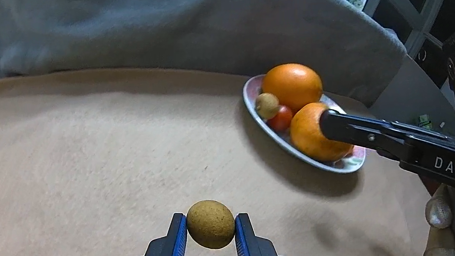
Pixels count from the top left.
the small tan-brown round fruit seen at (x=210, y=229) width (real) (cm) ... 2.5
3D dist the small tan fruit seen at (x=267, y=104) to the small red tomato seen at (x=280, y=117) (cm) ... 2.8
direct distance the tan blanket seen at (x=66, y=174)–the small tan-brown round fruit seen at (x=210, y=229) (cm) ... 13.0
